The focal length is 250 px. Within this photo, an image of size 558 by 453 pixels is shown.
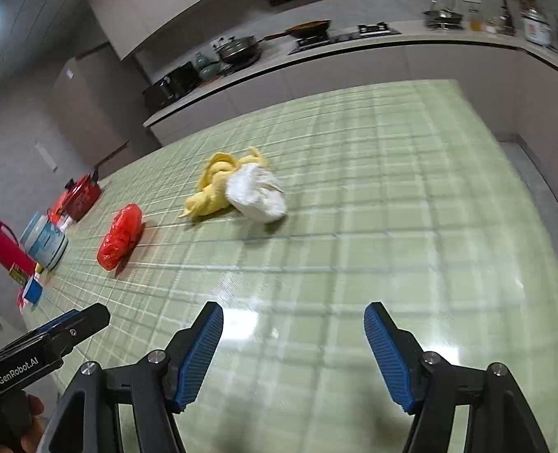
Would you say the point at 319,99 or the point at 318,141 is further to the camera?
the point at 319,99

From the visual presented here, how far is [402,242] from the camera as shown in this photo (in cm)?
19.5

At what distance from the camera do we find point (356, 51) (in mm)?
1198

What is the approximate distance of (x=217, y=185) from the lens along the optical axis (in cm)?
30.0

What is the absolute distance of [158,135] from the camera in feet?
6.745

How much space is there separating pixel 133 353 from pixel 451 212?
0.357 m

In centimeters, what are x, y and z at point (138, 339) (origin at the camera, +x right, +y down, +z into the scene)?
(-16.1, 12.5, 23.4)

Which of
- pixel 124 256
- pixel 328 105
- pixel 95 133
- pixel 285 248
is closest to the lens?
pixel 285 248

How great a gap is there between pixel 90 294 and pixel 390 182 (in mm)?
493

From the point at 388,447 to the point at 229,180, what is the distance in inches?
10.94

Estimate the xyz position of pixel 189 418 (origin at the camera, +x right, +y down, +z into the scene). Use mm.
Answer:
(-78, 159, 157)

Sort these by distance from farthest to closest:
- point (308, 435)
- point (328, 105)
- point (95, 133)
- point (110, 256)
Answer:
point (95, 133) → point (328, 105) → point (110, 256) → point (308, 435)

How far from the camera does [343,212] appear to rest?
0.244 metres

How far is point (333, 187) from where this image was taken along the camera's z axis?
10.76 inches

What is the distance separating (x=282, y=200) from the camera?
0.260 meters

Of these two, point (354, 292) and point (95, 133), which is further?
point (95, 133)

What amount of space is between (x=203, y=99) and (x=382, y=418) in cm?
203.1

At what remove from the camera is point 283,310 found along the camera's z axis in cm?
19.9

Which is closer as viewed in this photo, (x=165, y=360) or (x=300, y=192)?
(x=165, y=360)

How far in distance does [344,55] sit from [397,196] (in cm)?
145.0

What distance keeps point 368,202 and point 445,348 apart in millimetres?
155

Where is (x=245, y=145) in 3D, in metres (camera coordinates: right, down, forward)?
(-0.061, -0.144, 0.433)

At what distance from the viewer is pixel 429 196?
0.213 m
